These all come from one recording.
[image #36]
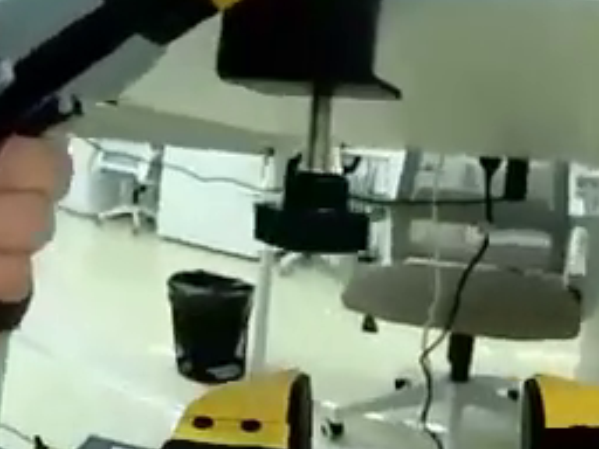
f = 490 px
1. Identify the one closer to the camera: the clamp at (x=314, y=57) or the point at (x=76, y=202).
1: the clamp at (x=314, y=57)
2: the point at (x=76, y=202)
1
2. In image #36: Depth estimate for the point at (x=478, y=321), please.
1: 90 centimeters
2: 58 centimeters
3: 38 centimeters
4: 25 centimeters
1
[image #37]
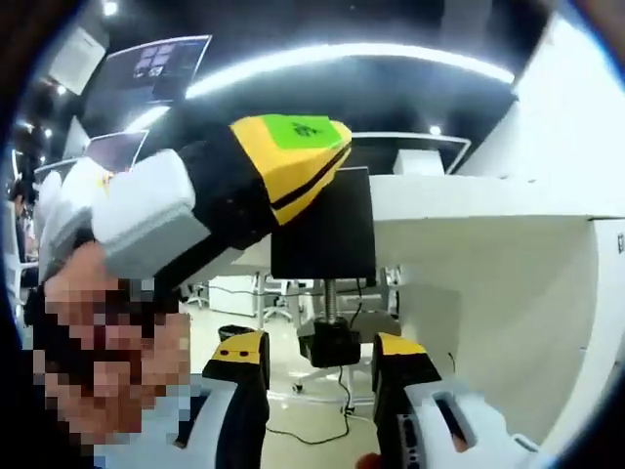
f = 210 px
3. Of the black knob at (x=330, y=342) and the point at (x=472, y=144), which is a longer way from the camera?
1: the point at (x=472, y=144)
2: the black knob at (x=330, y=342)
1
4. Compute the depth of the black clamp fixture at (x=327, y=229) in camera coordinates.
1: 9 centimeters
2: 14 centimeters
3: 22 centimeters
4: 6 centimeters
1
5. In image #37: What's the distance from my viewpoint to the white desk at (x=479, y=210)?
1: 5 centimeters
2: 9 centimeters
2
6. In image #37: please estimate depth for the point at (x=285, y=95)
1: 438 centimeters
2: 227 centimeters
2
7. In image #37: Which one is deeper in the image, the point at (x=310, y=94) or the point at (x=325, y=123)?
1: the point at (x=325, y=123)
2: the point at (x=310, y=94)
2
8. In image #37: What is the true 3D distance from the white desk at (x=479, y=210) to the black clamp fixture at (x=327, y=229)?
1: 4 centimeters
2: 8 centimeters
2
